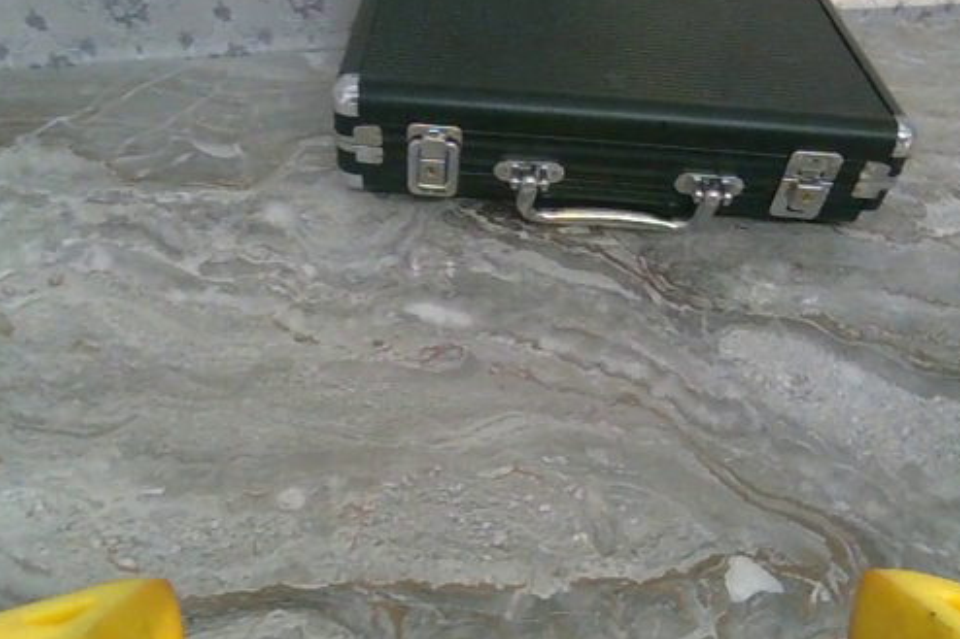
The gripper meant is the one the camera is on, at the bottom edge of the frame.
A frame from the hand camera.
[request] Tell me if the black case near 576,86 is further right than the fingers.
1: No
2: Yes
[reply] 2
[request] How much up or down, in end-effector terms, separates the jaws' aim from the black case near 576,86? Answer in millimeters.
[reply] Up: 17 mm.
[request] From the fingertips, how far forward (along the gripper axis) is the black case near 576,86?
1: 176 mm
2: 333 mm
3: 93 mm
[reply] 2
